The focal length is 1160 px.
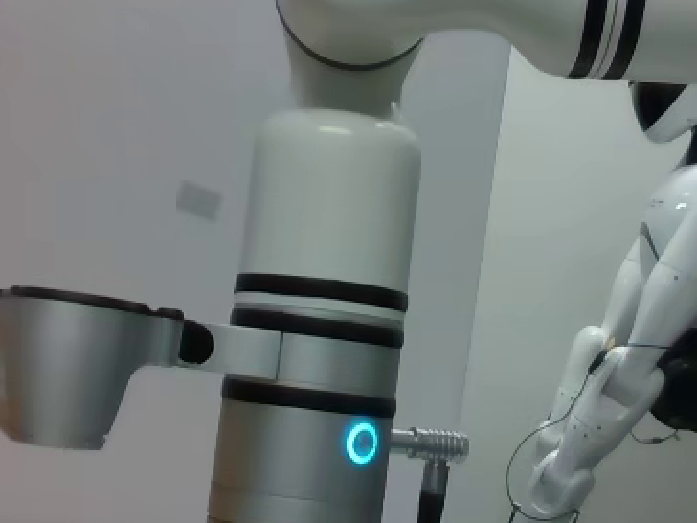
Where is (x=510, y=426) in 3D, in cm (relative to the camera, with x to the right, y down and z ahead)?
(37.3, 38.0, 268.3)

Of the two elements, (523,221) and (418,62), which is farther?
(523,221)

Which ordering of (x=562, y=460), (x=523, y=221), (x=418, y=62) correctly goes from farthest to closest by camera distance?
1. (x=523, y=221)
2. (x=562, y=460)
3. (x=418, y=62)

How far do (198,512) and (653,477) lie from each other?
1999mm

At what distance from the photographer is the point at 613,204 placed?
266.1 cm

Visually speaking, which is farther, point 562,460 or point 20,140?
point 562,460

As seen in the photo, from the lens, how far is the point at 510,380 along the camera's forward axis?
2.681m

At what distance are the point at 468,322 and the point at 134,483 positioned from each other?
26.0cm

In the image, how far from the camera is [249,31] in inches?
32.04

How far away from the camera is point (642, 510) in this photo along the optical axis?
8.632 ft

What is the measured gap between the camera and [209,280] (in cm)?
81.8

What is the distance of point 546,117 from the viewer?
8.771ft

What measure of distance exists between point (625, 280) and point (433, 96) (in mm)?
1418

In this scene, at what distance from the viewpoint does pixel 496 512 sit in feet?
8.829

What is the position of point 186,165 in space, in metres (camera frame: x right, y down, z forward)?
(-0.113, -0.067, 0.819)

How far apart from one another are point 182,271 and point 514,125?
6.401 ft

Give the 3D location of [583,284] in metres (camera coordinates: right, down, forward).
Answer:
(0.535, 0.053, 2.663)

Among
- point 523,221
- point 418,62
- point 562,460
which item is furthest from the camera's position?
point 523,221

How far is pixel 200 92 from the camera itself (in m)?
0.817

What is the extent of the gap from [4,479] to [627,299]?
147.7cm

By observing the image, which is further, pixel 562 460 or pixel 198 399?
pixel 562 460

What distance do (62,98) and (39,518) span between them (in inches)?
11.71

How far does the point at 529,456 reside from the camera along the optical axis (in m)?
2.179
